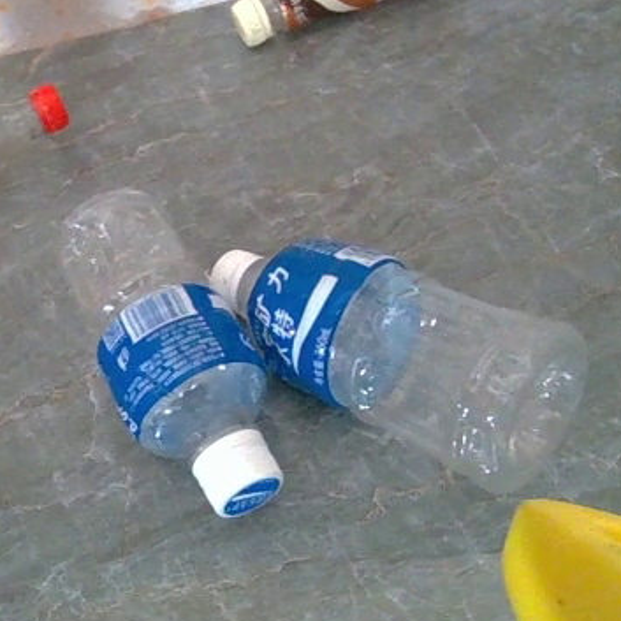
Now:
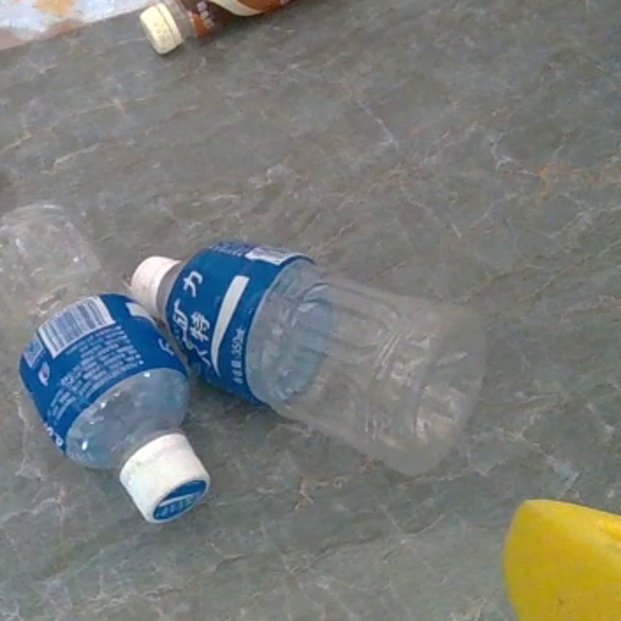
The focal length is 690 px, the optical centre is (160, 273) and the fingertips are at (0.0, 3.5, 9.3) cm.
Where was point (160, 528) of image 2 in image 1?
[227, 523]
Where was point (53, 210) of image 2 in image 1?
[138, 196]
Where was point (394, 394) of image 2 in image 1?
[489, 409]
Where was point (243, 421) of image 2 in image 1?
[318, 422]
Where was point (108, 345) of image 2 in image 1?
[189, 335]
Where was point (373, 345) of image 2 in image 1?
[468, 356]
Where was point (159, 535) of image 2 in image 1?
[225, 530]
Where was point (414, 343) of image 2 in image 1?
[513, 358]
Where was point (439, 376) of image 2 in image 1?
[534, 394]
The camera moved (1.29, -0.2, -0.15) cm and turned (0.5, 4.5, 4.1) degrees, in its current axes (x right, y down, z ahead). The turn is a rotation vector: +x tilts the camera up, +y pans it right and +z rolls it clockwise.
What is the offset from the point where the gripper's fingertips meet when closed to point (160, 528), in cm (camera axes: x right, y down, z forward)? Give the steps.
In image 1: (227, 523)
Lens distortion: small
Without the rotation = (227, 523) rotated by (-0.5, -4.5, -4.1) degrees = (191, 525)
Parallax in x = 191 - 160 = 31 px
Pixels from centre = 191 - 160 = 31 px
Depth = (focal length * move right - pixels from centre * move ahead) / parallax = (690 * 1.29 - 31 * (-0.15)) / 31 = (890.1 - (-4.65)) / 31 = 894.75 / 31 = 28.9 cm
Right of the camera = (x - centre x) * depth / focal length = (160 - 160) * 28.9 / 690 = 0.0 cm
Down from the camera = (y - centre y) * depth / focal length = (528 - 273) * 28.9 / 690 = 10.7 cm
From the fingertips = (right, down, depth) - fingertips = (0.0, 10.7, 28.9) - (0.0, 3.5, 9.3) = (0.0, 7.2, 19.6) cm
Between the fingers? no
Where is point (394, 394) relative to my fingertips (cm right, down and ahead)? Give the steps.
In image 1: (489, 409)
Lens distortion: small
Without the rotation = (489, 409) rotated by (-0.5, -4.5, -4.1) degrees = (434, 389)
Parallax in x = 434 - 394 = 40 px
Pixels from centre = 434 - 160 = 274 px
Depth = (focal length * move right - pixels from centre * move ahead) / parallax = (690 * 1.29 - 274 * (-0.15)) / 40 = (890.1 - (-41.1)) / 40 = 931.2 / 40 = 23.3 cm
Right of the camera = (x - centre x) * depth / focal length = (394 - 160) * 23.3 / 690 = 7.9 cm
Down from the camera = (y - centre y) * depth / focal length = (394 - 273) * 23.3 / 690 = 4.1 cm
From the fingertips = (right, down, depth) - fingertips = (7.9, 4.1, 23.3) - (0.0, 3.5, 9.3) = (7.9, 0.6, 14.0) cm
Between the fingers? no
